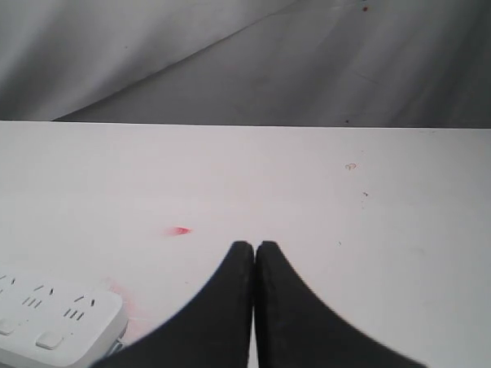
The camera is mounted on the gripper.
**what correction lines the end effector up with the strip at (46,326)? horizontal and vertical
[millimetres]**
The gripper is lined up with the strip at (46,326) once it moves 150 millimetres left and 133 millimetres down.

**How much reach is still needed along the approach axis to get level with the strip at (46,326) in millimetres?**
Ignoring sideways offset, the strip at (46,326) is ahead of the fingertips along the gripper's axis by 143 millimetres.

